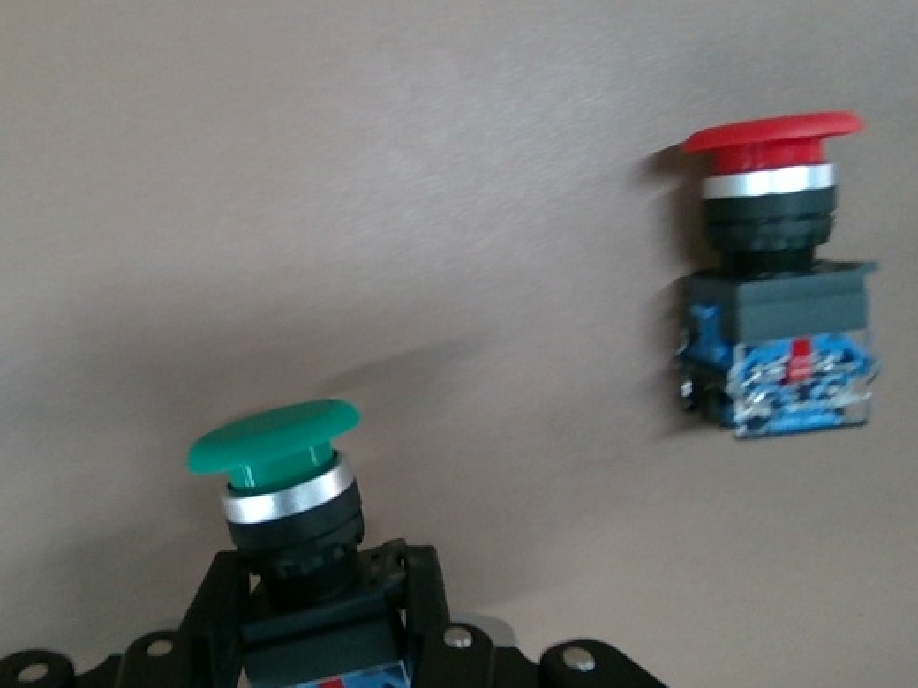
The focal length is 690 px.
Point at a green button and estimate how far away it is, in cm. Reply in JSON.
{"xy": [272, 448], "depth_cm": 13.4}
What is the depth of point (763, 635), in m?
0.20
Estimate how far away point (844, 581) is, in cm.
19.5
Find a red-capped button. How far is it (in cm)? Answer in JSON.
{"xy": [786, 140], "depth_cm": 15.2}
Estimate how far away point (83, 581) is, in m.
0.18
